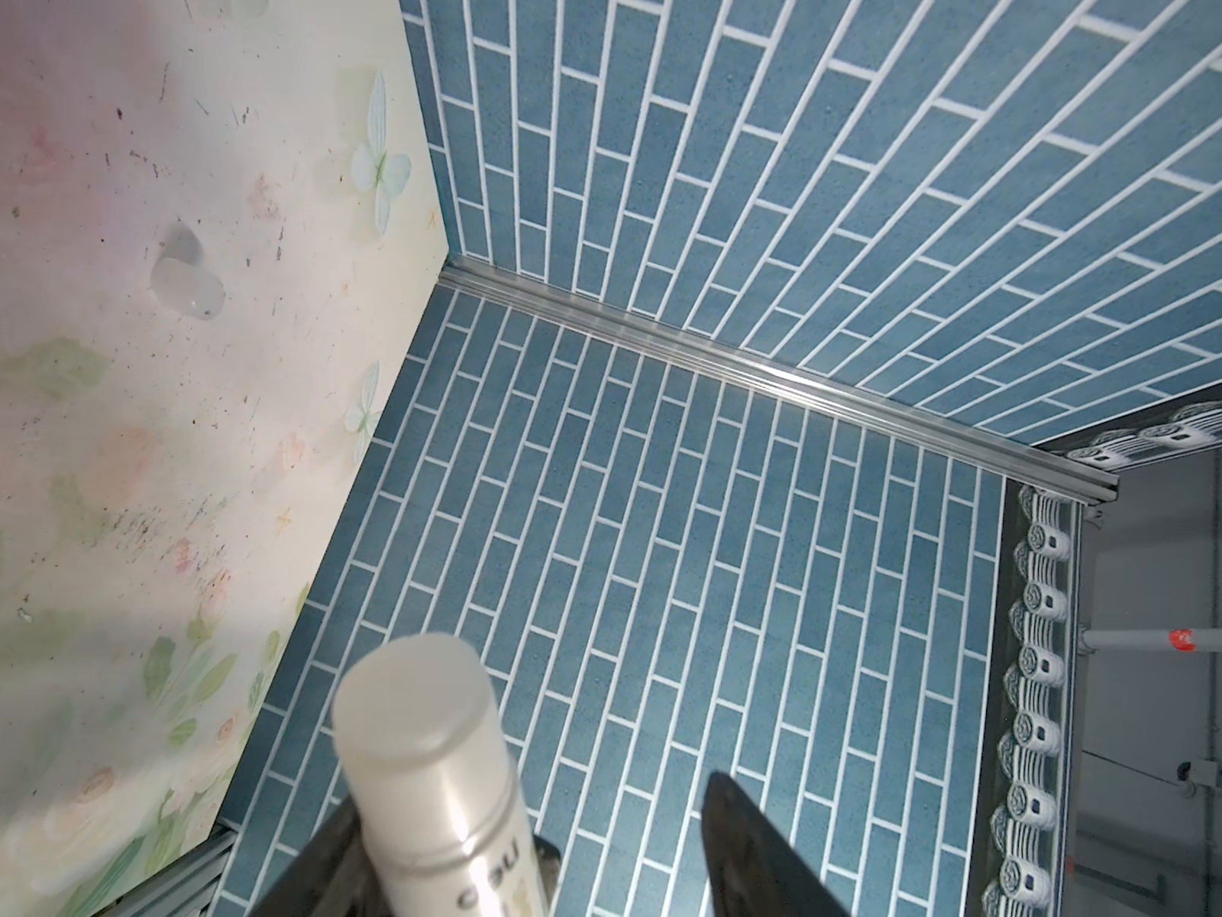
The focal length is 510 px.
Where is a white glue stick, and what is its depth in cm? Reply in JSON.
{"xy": [415, 714], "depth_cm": 7.1}
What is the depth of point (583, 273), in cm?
67.2
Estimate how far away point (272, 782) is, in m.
0.603
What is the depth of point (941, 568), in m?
0.675
